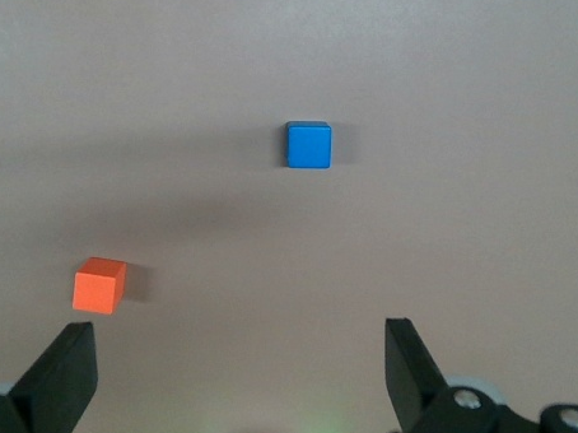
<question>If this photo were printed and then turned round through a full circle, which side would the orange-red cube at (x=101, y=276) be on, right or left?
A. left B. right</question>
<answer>A</answer>
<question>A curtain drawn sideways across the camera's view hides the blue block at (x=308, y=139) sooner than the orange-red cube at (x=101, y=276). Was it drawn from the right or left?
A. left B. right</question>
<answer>B</answer>
